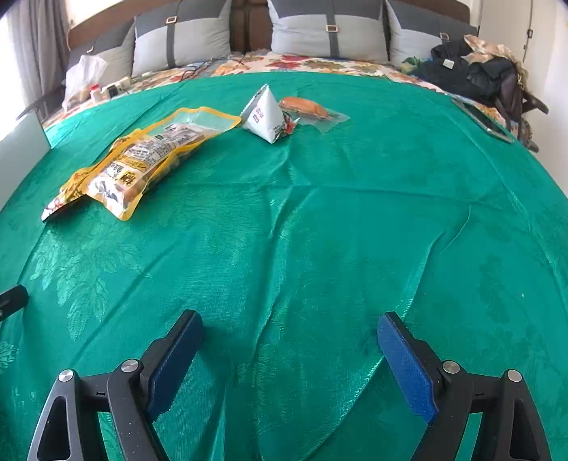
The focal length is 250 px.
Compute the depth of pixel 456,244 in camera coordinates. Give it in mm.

Approx. 148 millimeters.

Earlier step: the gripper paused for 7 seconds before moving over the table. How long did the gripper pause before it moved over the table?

7 seconds

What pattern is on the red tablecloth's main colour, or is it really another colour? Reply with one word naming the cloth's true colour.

Green

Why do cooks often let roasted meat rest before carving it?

Resting helps the meat hold on to its juices when it is cut.

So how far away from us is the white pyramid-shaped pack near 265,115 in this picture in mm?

Approx. 220 millimeters.

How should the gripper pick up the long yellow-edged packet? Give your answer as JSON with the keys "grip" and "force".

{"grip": "across the narrow middle of the packet", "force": "gentle, to avoid crushing the contents"}

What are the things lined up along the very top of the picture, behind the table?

They are grey cushions with dark straps and buckles.

